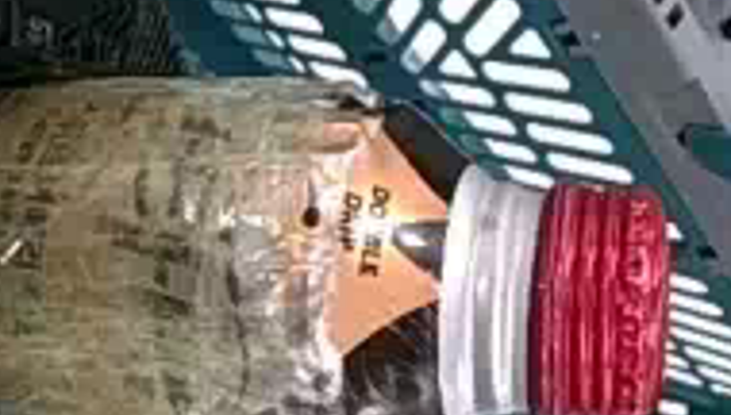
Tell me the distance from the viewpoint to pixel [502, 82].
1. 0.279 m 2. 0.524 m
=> 1
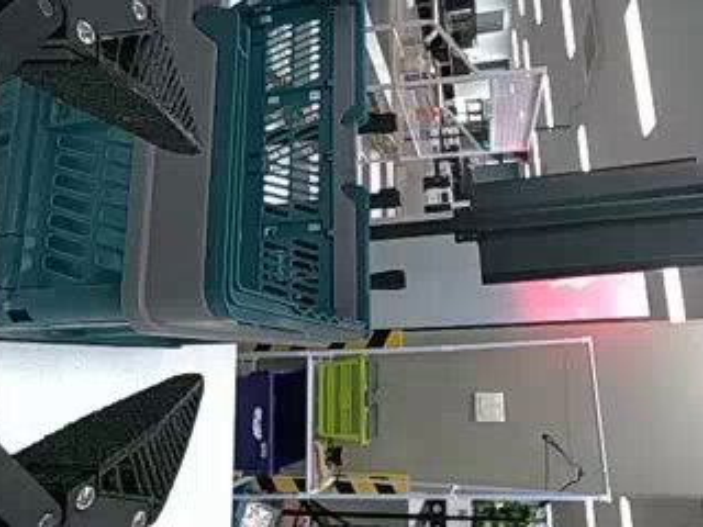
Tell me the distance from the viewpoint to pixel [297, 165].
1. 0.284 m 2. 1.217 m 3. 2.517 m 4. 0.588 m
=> 4
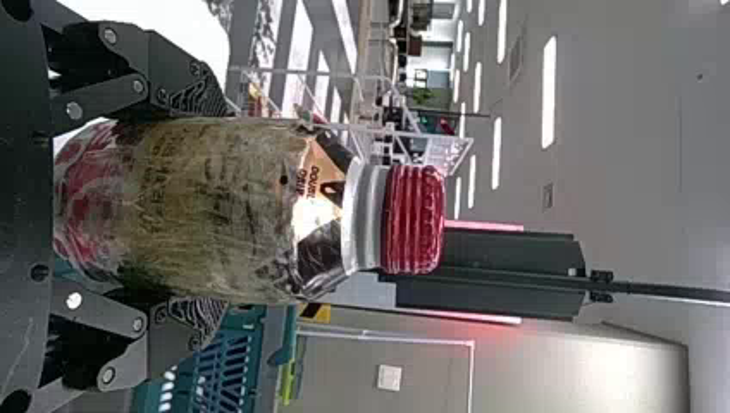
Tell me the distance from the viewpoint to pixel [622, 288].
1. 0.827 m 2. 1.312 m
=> 2
